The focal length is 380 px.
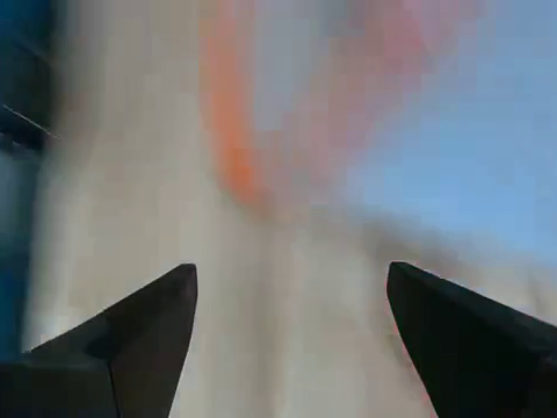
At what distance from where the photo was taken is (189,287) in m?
0.095

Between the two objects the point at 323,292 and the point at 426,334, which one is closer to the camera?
the point at 426,334

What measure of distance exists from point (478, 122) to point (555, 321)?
12.5 centimetres

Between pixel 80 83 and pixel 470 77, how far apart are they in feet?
0.837

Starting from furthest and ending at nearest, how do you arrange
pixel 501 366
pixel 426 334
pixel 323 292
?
1. pixel 323 292
2. pixel 426 334
3. pixel 501 366

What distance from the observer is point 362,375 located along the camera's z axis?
0.213m

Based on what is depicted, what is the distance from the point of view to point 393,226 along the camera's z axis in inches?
9.01

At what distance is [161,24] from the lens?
24.9cm

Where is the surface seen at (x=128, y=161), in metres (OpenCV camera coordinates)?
(-0.095, -0.030, 0.232)

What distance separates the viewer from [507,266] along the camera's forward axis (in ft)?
0.743

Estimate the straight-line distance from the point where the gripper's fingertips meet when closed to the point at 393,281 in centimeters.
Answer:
2.8

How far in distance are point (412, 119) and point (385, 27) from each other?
0.066 metres

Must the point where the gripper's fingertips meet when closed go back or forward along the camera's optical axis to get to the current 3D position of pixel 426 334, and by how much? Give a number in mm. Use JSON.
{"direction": "back", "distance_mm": 21}

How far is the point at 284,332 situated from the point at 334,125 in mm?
130

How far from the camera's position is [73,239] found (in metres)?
0.222

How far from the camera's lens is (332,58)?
0.813ft

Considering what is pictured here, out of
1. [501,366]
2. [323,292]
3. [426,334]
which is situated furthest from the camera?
[323,292]

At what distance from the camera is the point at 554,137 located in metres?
0.242

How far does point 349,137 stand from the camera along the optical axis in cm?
23.8

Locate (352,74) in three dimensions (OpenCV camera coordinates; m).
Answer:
(0.047, -0.087, 0.246)

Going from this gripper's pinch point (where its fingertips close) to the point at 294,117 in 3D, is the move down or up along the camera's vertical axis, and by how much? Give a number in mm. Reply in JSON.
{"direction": "up", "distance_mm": 77}

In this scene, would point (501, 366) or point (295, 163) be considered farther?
point (295, 163)

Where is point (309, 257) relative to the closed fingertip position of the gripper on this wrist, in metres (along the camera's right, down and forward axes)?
(0.014, 0.009, 0.114)

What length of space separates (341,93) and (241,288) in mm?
138

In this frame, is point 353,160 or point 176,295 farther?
point 353,160

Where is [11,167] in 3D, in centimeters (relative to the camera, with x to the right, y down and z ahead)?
(-17.3, -2.7, 23.0)
